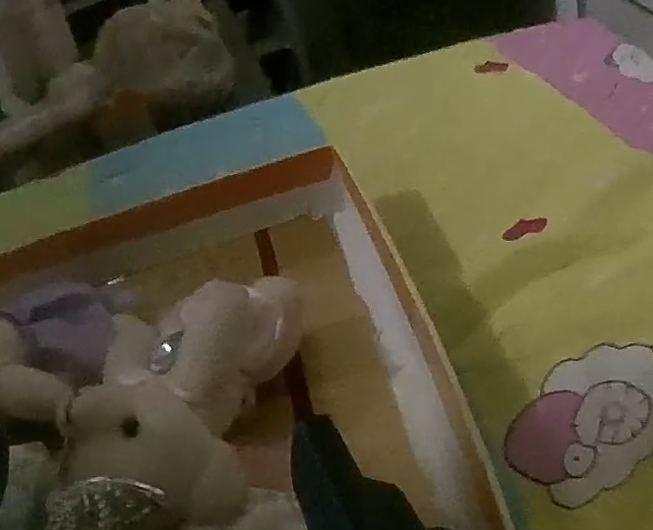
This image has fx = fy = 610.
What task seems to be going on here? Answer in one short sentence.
The gripper seems to be picking up or putting down soft toys in an open box.
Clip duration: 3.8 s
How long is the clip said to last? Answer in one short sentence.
The clip is said to last 3.8 seconds.
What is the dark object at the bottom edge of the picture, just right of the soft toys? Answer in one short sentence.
It looks like a finger of the gripper.
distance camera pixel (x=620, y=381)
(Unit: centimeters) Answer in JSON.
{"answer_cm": 18}
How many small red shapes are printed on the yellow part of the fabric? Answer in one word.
Two
